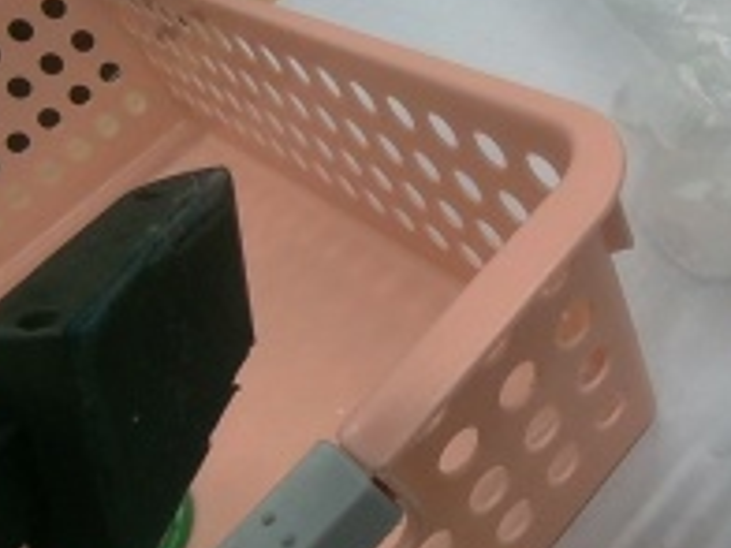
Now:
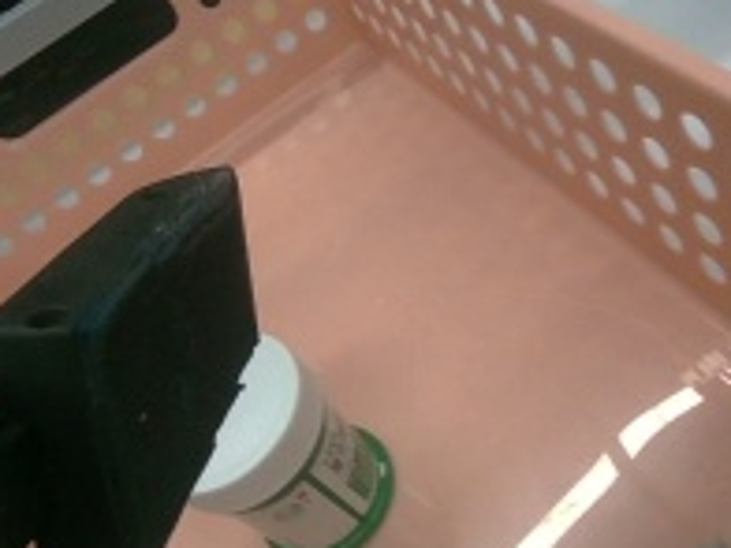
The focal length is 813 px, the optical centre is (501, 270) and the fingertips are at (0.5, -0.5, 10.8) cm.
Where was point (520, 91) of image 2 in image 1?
[319, 138]
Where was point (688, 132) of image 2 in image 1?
[438, 133]
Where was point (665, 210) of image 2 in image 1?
[456, 226]
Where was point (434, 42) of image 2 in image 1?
[247, 109]
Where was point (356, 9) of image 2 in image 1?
[173, 88]
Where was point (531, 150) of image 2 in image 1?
[349, 199]
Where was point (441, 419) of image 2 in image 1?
[241, 449]
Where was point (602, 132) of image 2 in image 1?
[384, 158]
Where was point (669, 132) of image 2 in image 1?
[426, 139]
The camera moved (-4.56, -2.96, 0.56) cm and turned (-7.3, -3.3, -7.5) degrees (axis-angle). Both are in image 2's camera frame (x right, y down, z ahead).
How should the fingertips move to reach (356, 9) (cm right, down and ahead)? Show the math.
In image 1: (173, 88)
Lens distortion: small
With the camera's turn undone = (173, 88) rotated by (7.3, 3.3, 7.5) degrees = (248, -59)
Shift in x = 248 − 356 = -108 px
Pixels from centre = 248 − 501 = -253 px
Depth = (focal length × move right − pixels from centre × move ahead) ÷ shift = (813 × (-4.56) − (-253) × 0.56) ÷ (-108) = (-3707.28 − (-141.68)) ÷ (-108) = -3565.6 ÷ (-108) = 33.0 cm
Right of the camera = (x − centre x) × depth ÷ focal length = (356 − 501) × 33.0 ÷ 813 = -5.9 cm
Down from the camera = (y − centre y) × depth ÷ focal length = (9 − 270) × 33.0 ÷ 813 = -10.6 cm
From the fingertips = (right, down, depth) − fingertips = (-5.9, -10.6, 33.0) − (0.5, -0.5, 10.8) = (-6.4, -10.1, 22.2) cm
Between the fingers? no
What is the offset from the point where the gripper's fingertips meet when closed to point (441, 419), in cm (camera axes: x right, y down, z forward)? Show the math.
In image 1: (241, 449)
Lens distortion: small
With the camera's turn undone = (241, 449) rotated by (7.3, 3.3, 7.5) degrees = (282, 310)
Shift in x = 282 − 441 = -159 px
Pixels from centre = 282 − 501 = -219 px
Depth = (focal length × move right − pixels from centre × move ahead) ÷ shift = (813 × (-4.56) − (-219) × 0.56) ÷ (-159) = (-3707.28 − (-122.64)) ÷ (-159) = -3584.64 ÷ (-159) = 22.5 cm
Right of the camera = (x − centre x) × depth ÷ focal length = (441 − 501) × 22.5 ÷ 813 = -1.7 cm
Down from the camera = (y − centre y) × depth ÷ focal length = (419 − 270) × 22.5 ÷ 813 = 4.1 cm
From the fingertips = (right, down, depth) − fingertips = (-1.7, 4.1, 22.5) − (0.5, -0.5, 10.8) = (-2.2, 4.6, 11.7) cm
Between the fingers? no
